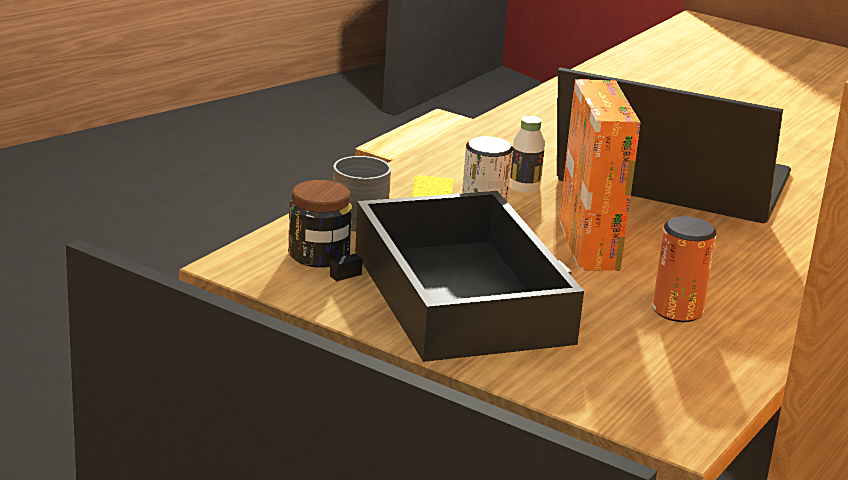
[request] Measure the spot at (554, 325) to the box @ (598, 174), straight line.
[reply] 0.25 metres
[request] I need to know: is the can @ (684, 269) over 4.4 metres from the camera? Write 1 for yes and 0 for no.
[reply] 0
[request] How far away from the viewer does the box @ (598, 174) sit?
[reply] 1.97 metres
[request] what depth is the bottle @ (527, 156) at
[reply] 2.23 metres
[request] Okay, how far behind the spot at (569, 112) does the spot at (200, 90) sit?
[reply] 2.70 metres
